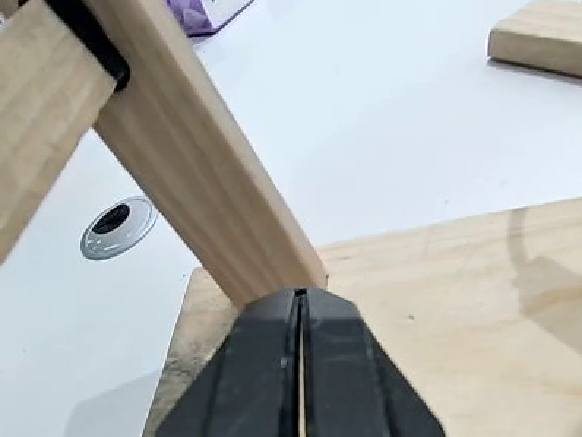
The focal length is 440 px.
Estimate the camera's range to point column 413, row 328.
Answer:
152 mm.
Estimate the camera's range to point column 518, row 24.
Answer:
258 mm.
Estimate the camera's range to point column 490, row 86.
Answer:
258 mm.
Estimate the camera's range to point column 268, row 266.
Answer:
159 mm.
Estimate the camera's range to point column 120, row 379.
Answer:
199 mm.
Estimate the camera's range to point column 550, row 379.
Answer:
124 mm.
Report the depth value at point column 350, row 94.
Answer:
311 mm.
